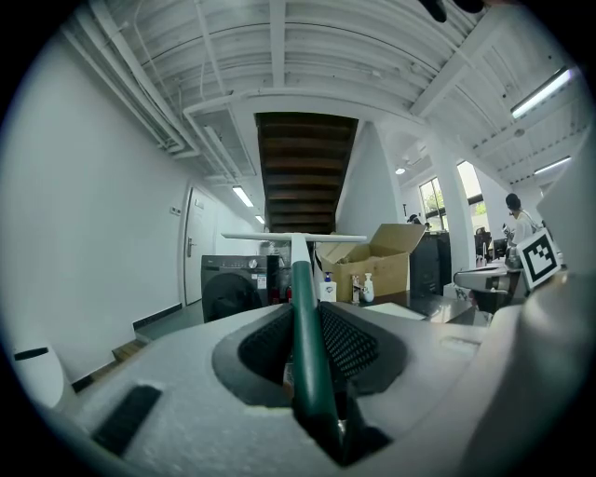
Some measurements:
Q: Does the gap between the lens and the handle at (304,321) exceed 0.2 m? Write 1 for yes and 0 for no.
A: 0
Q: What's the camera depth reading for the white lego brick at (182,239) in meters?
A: Not in view
